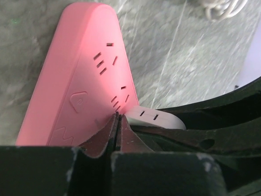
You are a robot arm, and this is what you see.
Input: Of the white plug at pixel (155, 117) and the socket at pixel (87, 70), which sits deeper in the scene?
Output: white plug
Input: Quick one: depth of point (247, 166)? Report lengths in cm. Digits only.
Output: 8.0
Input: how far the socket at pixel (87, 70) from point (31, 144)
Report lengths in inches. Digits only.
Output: 2.3
